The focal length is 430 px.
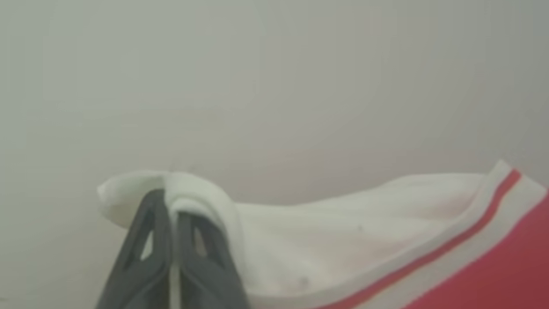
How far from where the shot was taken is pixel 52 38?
0.23 metres

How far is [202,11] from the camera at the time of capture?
0.27m

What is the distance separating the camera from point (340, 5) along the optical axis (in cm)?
30.3

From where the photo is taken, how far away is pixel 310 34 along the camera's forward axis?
0.30m

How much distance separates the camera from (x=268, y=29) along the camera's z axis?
0.943ft

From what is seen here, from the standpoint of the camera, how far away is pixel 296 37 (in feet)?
0.97

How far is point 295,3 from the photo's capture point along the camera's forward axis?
0.948 ft

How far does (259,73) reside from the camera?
29.4 centimetres

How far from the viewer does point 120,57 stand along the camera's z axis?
251 millimetres

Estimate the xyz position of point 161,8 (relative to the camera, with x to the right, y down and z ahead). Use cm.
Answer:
(-6.8, -8.9, 25.5)
